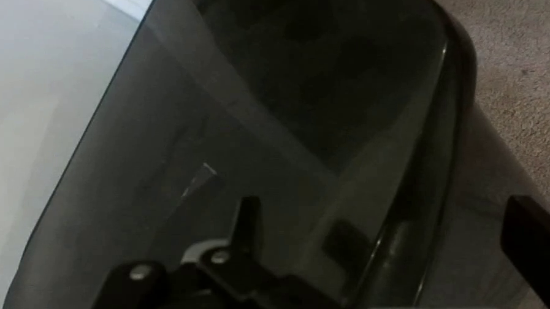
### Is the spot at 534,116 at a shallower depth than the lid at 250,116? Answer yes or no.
No.

